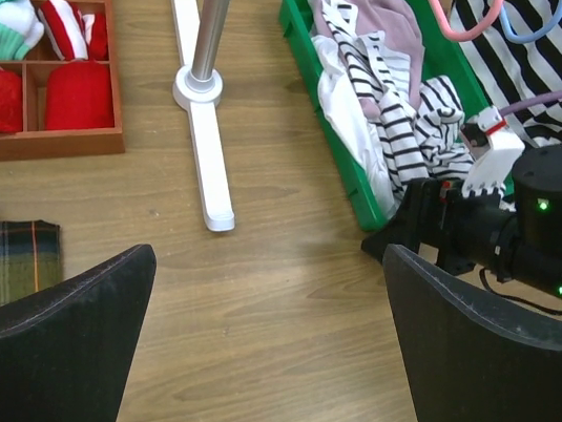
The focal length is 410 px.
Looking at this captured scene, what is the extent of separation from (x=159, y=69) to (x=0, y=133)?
200mm

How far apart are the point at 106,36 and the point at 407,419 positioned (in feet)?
1.84

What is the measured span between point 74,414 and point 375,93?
1.598ft

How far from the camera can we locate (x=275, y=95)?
55.5cm

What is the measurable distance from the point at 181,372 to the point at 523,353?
40.7 cm

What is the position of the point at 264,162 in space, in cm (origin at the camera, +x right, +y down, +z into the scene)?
(-2.1, -6.2, 51.9)

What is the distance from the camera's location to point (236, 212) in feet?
1.60

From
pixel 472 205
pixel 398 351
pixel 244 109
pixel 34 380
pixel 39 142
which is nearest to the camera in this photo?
pixel 34 380

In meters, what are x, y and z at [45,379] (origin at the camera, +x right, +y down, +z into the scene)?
(-0.048, 0.035, 0.085)

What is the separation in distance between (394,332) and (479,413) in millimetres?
440

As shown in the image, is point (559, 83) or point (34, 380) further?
point (559, 83)

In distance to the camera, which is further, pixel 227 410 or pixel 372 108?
pixel 372 108

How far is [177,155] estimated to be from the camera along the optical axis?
0.49 m

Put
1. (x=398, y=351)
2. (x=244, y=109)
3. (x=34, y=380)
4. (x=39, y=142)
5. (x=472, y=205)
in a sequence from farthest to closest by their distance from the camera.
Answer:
(x=244, y=109) → (x=398, y=351) → (x=39, y=142) → (x=472, y=205) → (x=34, y=380)

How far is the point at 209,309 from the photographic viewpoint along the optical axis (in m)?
0.45

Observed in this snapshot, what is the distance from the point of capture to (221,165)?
0.48 m

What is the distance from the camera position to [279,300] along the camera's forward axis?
46.9 cm

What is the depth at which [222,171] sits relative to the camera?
1.559ft

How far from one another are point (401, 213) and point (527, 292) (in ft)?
0.98

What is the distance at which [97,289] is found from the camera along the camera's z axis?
0.350ft

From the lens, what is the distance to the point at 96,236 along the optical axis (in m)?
0.44

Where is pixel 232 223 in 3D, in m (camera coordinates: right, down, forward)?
(-0.053, 0.013, 0.457)

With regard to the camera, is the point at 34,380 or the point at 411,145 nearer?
the point at 34,380
